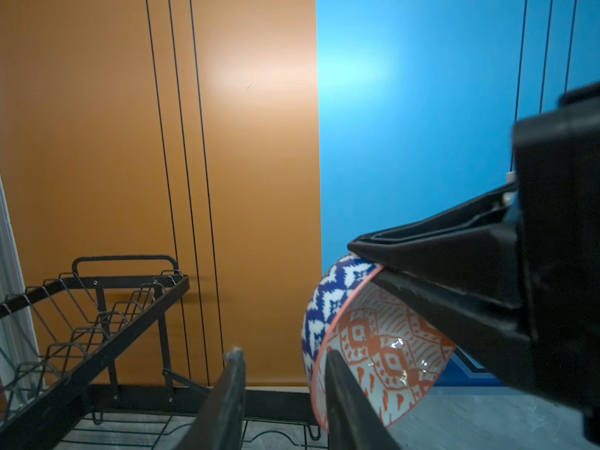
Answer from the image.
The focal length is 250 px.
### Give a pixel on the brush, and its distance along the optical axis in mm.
Not found

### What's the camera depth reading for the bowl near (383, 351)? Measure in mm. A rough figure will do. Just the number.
177

